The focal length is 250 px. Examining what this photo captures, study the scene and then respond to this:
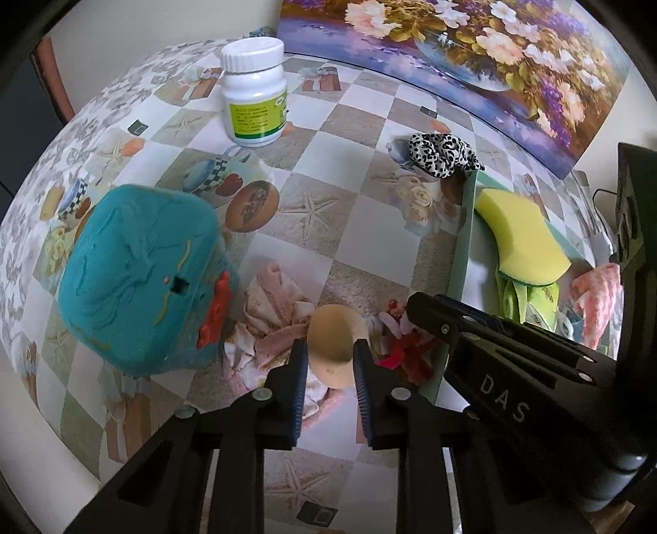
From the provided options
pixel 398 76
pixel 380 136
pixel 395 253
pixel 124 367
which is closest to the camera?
pixel 124 367

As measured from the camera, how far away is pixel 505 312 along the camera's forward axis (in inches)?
6.46

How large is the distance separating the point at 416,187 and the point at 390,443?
0.706ft

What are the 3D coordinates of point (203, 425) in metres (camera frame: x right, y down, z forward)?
(-0.039, 0.045, 0.063)

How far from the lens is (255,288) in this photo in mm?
147

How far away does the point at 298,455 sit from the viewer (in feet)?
0.447

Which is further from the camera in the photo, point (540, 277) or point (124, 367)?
point (540, 277)

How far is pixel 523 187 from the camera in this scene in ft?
0.813

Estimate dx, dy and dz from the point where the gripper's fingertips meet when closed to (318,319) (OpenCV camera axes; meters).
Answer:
(-0.005, -0.015, 0.004)

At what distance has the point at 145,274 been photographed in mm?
76

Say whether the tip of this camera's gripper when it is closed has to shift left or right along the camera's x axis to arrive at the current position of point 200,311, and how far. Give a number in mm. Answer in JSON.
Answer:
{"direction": "left", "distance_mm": 56}

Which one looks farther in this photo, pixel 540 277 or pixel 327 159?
pixel 327 159

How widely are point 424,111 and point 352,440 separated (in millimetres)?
377

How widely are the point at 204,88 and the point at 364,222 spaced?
0.298 metres

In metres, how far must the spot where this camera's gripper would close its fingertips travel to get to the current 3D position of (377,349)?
0.051

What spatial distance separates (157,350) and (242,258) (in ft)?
0.361

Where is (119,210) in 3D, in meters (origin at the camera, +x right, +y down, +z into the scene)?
(-0.094, -0.032, 0.081)

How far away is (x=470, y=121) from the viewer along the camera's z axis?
0.922ft

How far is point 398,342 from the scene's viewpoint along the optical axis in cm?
15.4

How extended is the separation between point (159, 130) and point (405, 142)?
28.6 cm

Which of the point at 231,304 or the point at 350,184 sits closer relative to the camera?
the point at 231,304

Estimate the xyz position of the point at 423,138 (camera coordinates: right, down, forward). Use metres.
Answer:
(0.102, -0.154, 0.224)

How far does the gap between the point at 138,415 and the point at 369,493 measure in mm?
177

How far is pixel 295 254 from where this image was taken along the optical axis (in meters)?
0.181

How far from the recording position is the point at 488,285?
0.189 m

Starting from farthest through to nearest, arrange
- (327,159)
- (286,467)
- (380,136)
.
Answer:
1. (380,136)
2. (327,159)
3. (286,467)

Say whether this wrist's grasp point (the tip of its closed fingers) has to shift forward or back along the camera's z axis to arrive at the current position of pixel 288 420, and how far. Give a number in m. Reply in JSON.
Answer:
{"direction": "back", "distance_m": 0.062}
